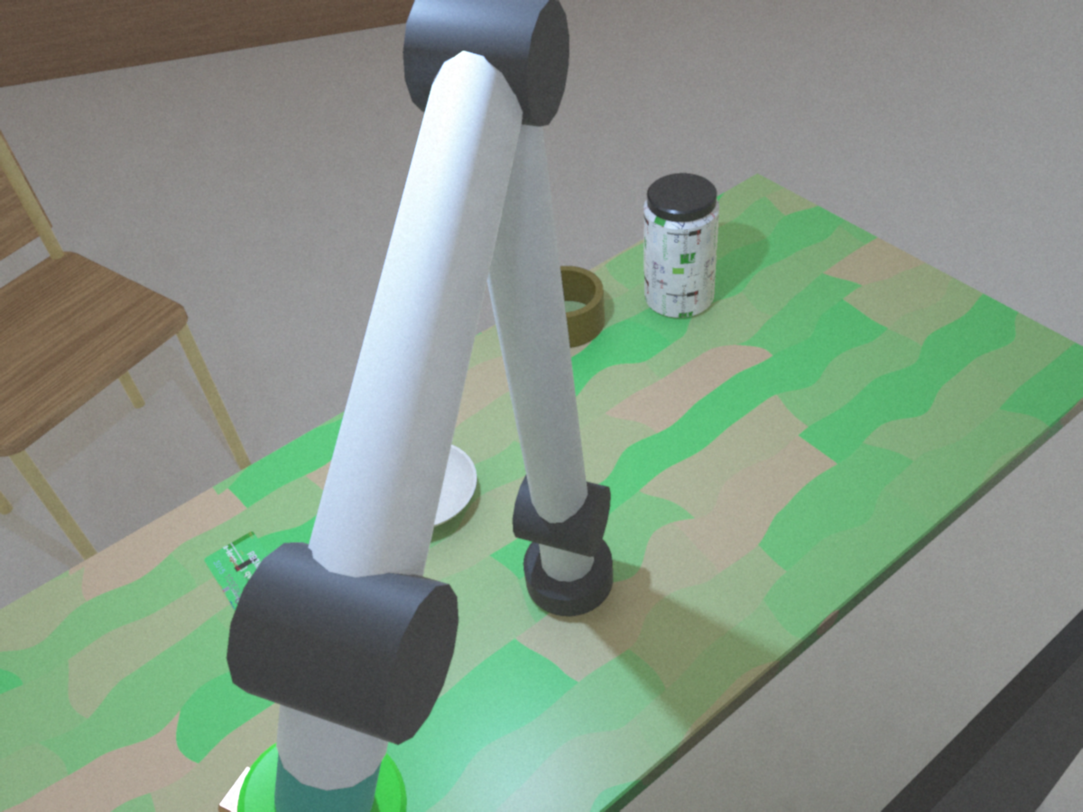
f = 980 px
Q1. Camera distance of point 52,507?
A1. approx. 1.83 meters

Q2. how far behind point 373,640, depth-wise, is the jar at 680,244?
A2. approx. 0.72 meters

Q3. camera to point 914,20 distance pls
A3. approx. 3.44 meters

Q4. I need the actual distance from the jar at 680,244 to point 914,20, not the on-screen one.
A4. approx. 2.88 meters

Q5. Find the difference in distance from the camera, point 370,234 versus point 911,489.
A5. approx. 1.86 meters

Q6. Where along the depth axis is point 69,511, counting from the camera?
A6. approx. 2.19 meters

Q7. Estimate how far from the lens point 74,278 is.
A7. approx. 2.01 meters

